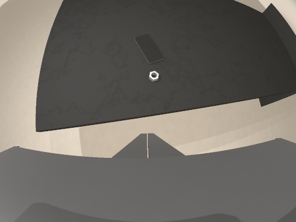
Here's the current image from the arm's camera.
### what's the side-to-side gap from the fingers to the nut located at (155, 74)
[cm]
right: 3.3 cm

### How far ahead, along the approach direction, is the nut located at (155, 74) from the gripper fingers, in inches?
12.9 in

